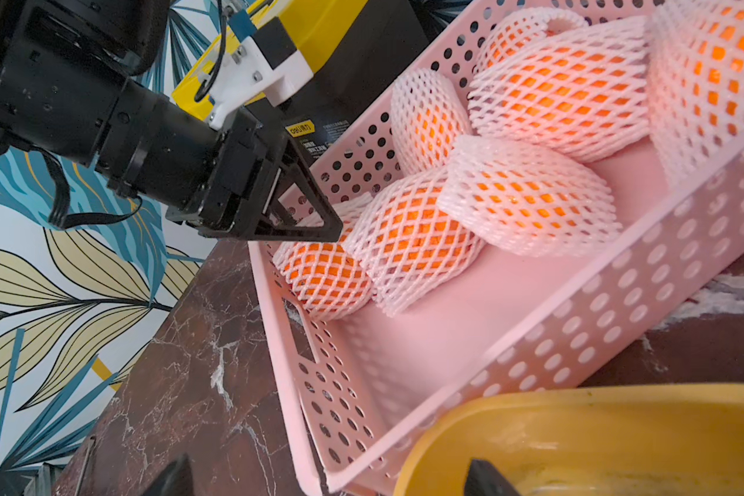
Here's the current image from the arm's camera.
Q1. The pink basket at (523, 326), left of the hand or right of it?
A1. Right

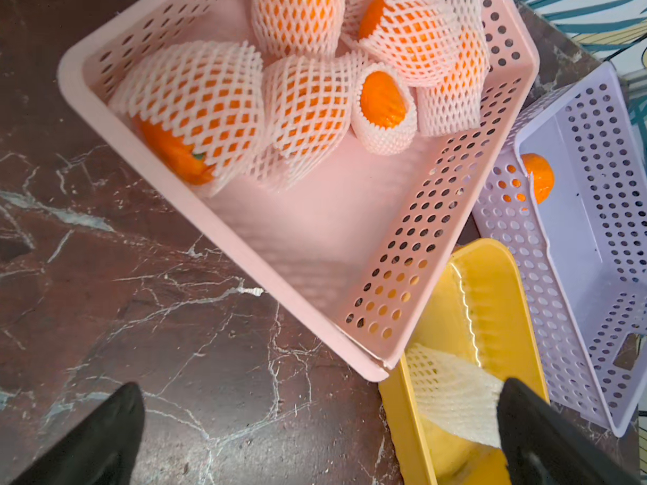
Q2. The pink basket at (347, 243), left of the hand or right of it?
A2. Right

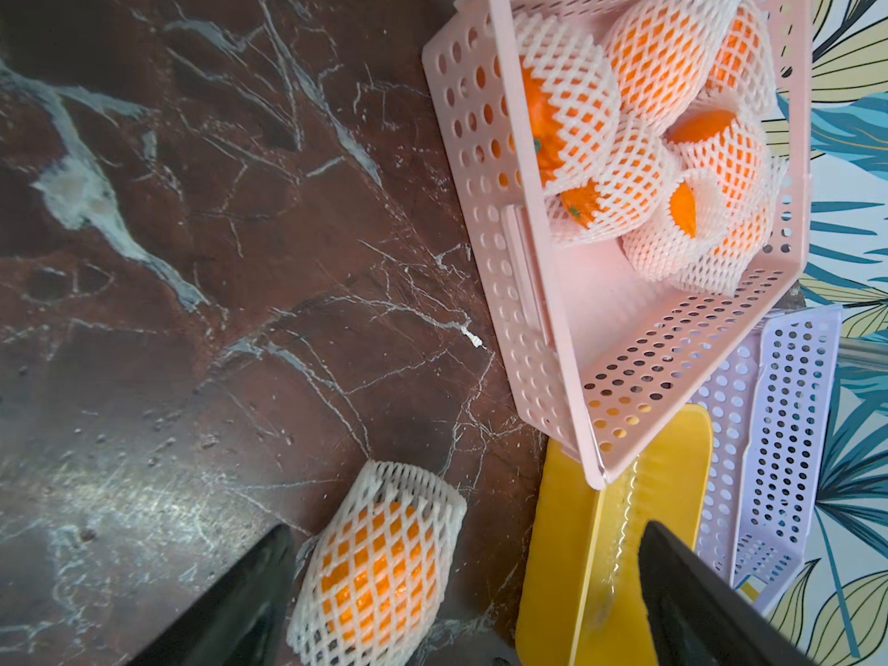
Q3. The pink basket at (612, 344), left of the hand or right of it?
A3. Right

